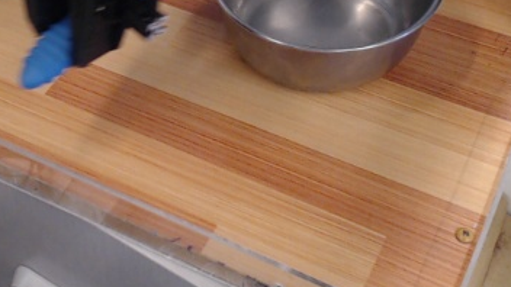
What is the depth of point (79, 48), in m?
0.398
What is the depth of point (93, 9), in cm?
37.3
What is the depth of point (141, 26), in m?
0.371
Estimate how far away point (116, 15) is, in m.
0.385
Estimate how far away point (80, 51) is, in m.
0.398
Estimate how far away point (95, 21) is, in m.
0.377
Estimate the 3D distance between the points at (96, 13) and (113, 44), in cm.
4.3
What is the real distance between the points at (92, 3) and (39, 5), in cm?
4.9
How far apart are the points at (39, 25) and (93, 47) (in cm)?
4.2
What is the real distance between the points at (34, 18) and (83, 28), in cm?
4.0
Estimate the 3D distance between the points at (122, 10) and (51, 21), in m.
0.063
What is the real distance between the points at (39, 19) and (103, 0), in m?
0.058
